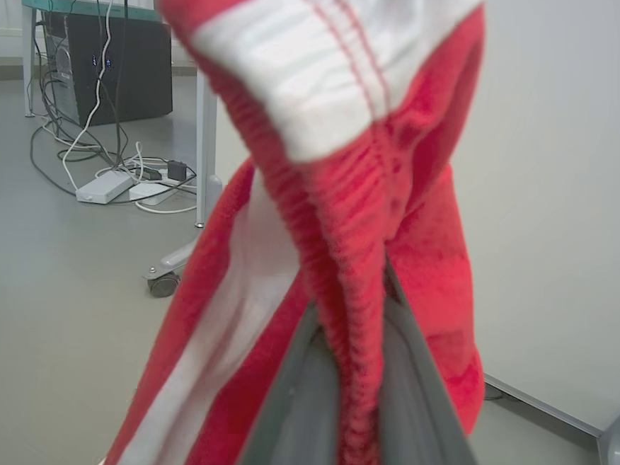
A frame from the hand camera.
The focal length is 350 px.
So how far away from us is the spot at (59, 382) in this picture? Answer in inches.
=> 24.5
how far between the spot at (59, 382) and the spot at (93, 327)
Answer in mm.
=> 127
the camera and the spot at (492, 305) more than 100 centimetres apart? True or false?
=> False.
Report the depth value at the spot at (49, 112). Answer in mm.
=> 1614
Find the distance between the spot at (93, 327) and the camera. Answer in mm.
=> 733
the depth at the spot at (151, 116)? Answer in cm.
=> 191.6
